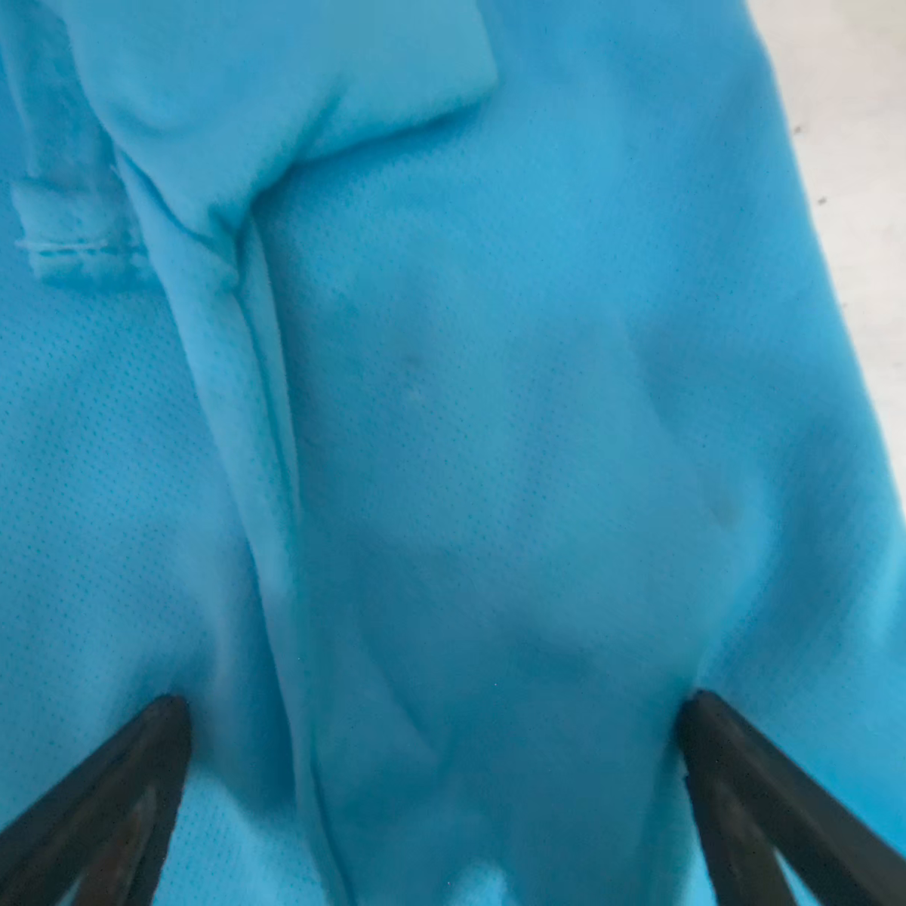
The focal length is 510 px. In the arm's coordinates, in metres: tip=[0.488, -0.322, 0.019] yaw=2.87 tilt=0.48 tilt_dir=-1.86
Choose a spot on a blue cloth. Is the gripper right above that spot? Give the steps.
Blue cloth: pixel (322, 366)
Where the gripper would land: (440, 722)
Gap right in the image ≈ -0.023 m
Gap up in the image ≈ 0.063 m
Image right, in the arm's axes = (cos(yaw), sin(yaw)) = (cos(2.87), sin(2.87)) = (-0.963, 0.268)
Image up, in the arm's axes = (-sin(yaw), cos(yaw)) = (-0.268, -0.963)
Move = gap right * image right + gap up * image up = -0.023 * (-0.963, 0.268) + 0.063 * (-0.268, -0.963) = (0.005, -0.067) m
Target = tip + move = (0.488, -0.322) + (0.005, -0.067) = (0.493, -0.389) m
Distance to move = sqrt(0.005^2 + (-0.067)^2) = 0.067 m
Lined up (within 0.02 m)? 0.067 >= 0.02, so no
